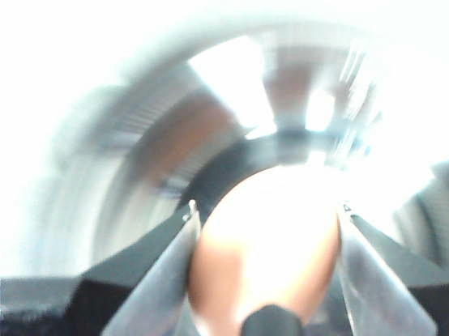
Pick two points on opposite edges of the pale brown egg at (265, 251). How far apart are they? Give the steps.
Actual size ~ 4.4 cm
Endpoints: (194, 251), (337, 251)
Apparent size = 337 - 194 = 143 px
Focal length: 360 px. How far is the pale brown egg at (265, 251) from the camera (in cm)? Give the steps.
Distance = focal length * actual size / apparent size = 360 * 4.4 / 143 = 11.1 cm
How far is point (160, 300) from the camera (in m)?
0.103
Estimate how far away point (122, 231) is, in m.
0.197
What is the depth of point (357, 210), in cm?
23.8
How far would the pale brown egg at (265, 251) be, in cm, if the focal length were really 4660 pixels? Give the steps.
Distance = focal length * actual size / apparent size = 4660 * 4.4 / 143 = 143.4 cm
